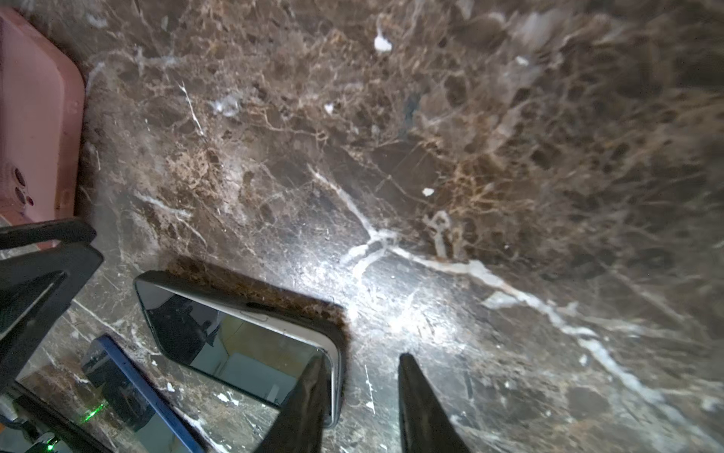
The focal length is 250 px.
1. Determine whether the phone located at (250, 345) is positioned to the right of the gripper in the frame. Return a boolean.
False
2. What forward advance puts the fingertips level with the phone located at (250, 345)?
2.0 inches.
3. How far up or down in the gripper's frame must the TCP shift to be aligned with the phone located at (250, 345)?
Down: 2.0 inches.
